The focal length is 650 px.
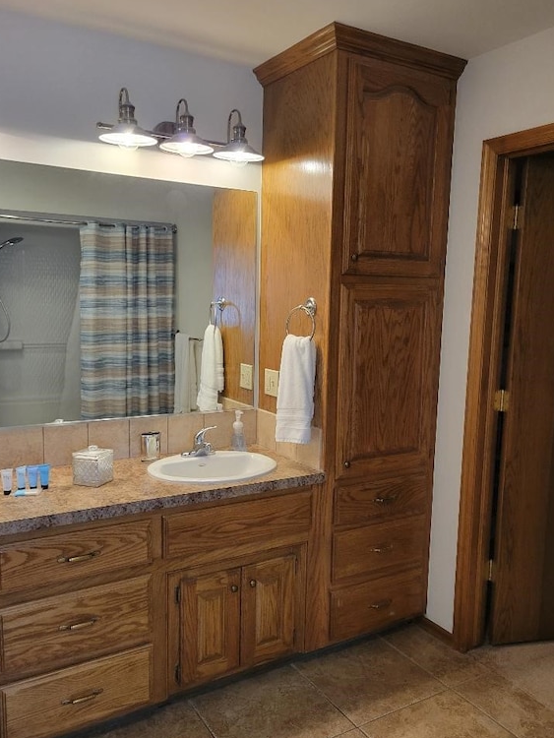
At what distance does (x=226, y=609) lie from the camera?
7.49 ft

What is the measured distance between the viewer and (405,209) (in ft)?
8.27

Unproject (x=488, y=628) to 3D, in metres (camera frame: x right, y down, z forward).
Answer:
(0.90, 1.10, 2.72)

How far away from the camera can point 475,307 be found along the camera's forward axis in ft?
8.27

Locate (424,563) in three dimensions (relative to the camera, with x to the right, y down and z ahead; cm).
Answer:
(64, 84, 279)

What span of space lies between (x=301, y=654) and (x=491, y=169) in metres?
2.02

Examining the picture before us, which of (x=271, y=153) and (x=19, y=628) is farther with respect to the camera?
(x=271, y=153)

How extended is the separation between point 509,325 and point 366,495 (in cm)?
88

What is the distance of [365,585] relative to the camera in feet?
8.62

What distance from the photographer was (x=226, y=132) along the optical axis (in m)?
2.61

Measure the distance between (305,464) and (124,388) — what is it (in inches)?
30.1

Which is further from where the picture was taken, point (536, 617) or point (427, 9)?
point (536, 617)

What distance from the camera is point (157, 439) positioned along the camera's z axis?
2.50 metres

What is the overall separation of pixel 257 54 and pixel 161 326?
3.61ft

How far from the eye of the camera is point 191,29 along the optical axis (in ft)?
7.49

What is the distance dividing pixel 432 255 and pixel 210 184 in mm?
940

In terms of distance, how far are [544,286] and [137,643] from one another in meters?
2.00

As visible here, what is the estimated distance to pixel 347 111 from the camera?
7.69 ft

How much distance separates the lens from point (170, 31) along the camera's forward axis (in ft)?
7.58

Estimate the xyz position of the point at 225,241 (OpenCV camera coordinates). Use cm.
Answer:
(-21, -53, 268)

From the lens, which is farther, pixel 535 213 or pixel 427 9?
pixel 535 213
